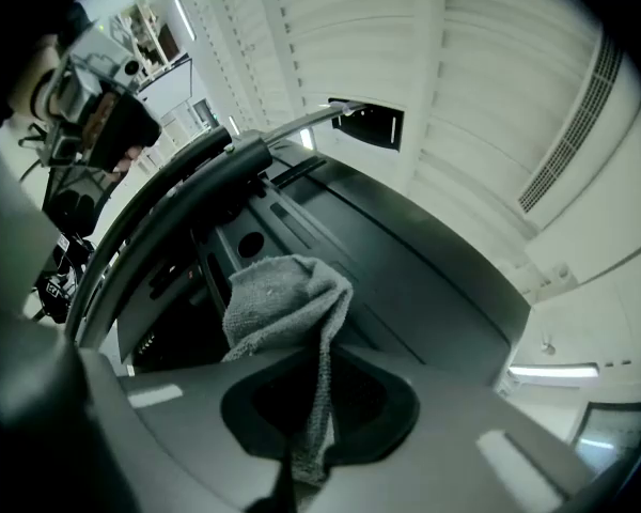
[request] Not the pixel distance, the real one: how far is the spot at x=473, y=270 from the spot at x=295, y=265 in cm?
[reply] 28.3
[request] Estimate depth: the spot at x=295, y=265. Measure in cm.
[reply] 13.0
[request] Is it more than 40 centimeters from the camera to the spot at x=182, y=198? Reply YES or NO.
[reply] NO
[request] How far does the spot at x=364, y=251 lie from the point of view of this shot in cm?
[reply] 23.2
